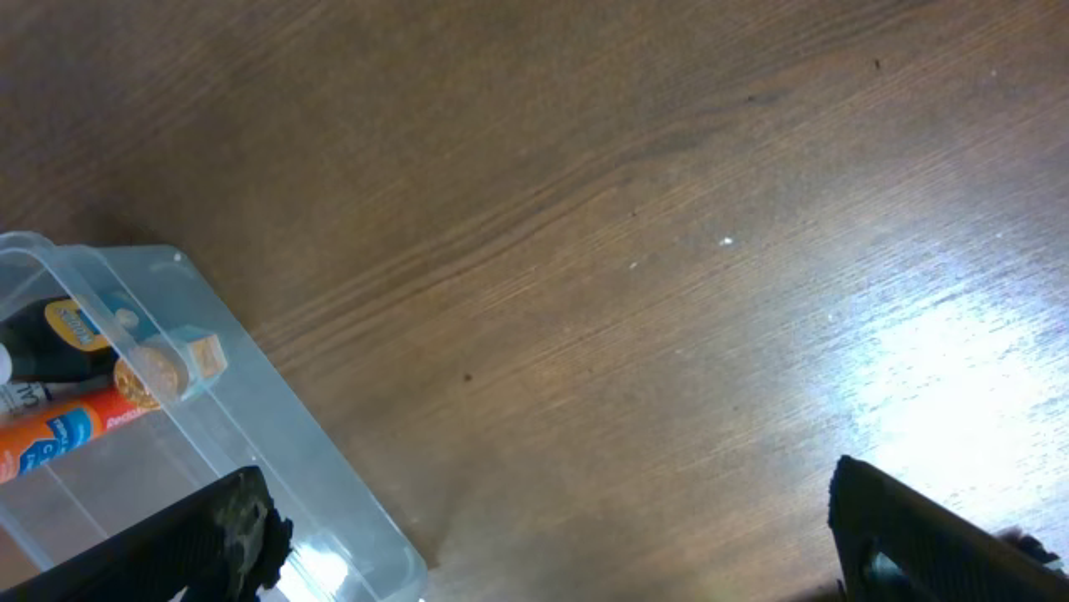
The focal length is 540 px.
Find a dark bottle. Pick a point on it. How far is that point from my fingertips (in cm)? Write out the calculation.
Where the fingertips would meet: pixel (528, 498), depth ≈ 9.5 cm
Dark bottle: pixel (57, 350), depth ≈ 30.6 cm
Ahead = object depth - fingertip depth = 30.6 - 9.5 = 21.1 cm
Right of the fingertips ≈ -26.9 cm
Down from the fingertips ≈ -0.6 cm
Distance = √(ahead² + right² + down²) = √(21.1² + (-26.9)² + (-0.6)²) = 34.2 cm
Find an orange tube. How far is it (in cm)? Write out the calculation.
Position in the image: (54, 432)
Edges: (55, 405), (76, 447)
Size in the image = √((76 - 55)² + (447 - 405)²) = 47 px
True size ≈ 2.6 cm
Depth = focal length × true size / size in the image = 540 × 2.6 / 47 = 29.9 cm
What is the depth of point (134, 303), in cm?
30.0
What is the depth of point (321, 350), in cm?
36.4
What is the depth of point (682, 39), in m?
0.31
